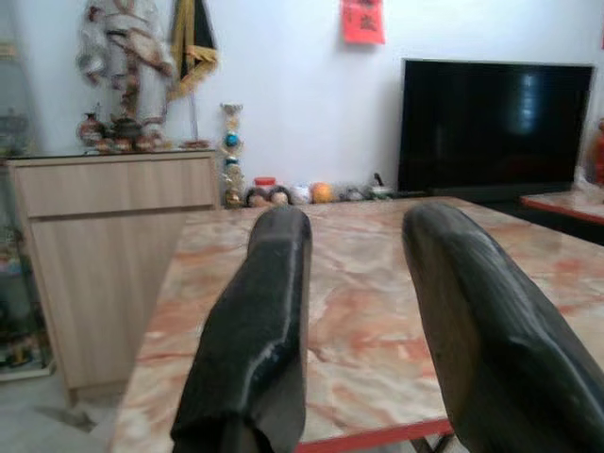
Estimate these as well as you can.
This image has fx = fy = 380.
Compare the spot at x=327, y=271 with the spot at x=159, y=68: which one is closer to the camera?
The closer one is the spot at x=327, y=271.

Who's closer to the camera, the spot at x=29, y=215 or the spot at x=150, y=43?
The spot at x=29, y=215 is closer.

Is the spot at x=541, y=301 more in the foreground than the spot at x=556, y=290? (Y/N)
Y

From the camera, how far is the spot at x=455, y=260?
It's roughly 7.2 centimeters from the lens.

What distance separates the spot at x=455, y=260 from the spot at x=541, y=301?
Just about 1.5 centimeters.

